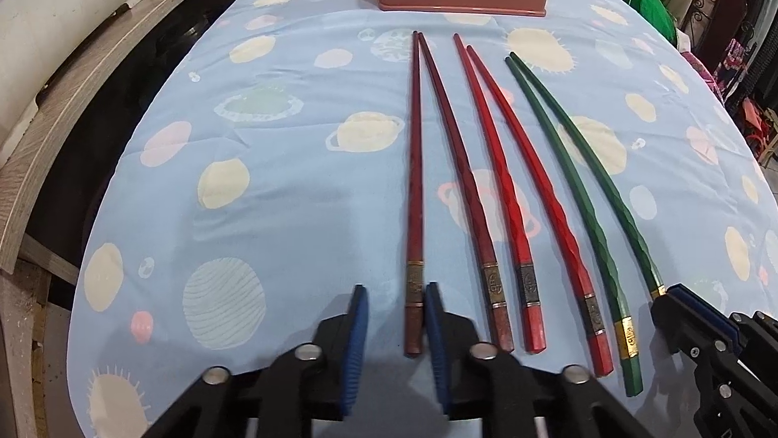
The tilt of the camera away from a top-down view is 28 deg.
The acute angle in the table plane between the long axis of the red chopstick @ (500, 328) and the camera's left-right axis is 82 deg.
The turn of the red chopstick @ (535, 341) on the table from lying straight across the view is 85 deg.
